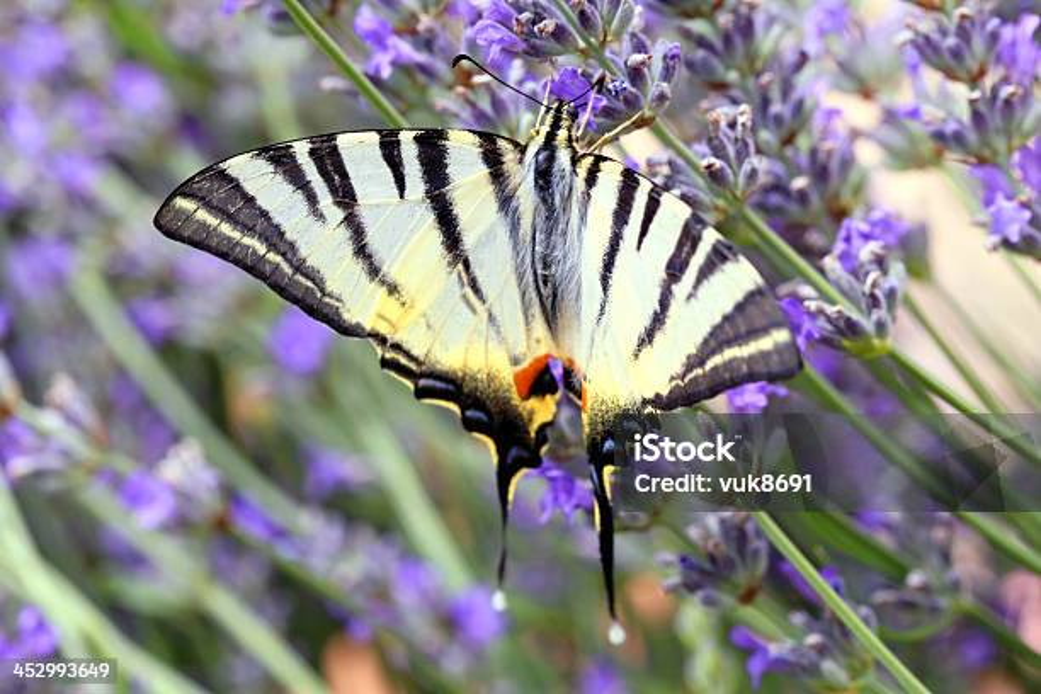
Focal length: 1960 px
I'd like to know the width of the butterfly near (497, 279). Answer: Approx. 2.4 inches.
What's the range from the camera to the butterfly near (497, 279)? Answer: Approx. 7.9 inches.
